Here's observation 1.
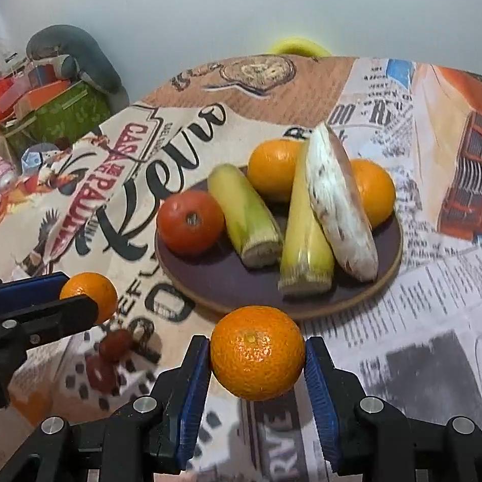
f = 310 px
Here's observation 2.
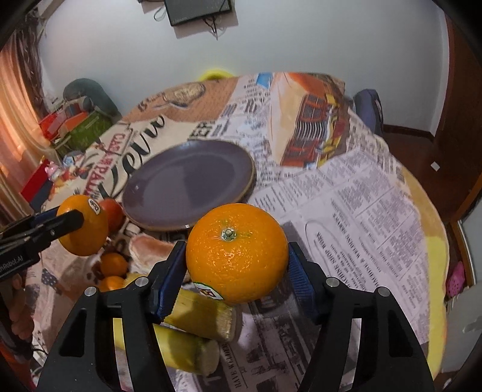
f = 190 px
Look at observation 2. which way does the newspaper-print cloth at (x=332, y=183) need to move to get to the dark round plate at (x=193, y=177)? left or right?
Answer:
left
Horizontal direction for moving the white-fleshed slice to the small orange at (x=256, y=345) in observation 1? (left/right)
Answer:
left
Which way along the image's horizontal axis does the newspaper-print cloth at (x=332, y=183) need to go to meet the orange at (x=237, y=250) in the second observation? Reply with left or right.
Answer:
left
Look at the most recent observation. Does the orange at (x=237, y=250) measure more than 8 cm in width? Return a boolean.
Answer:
false
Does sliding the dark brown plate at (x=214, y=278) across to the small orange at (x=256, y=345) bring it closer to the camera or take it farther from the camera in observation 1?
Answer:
closer
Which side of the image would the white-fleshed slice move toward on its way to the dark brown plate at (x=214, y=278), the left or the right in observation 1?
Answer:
left
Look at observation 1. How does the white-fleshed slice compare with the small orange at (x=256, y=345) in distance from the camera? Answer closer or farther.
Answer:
farther
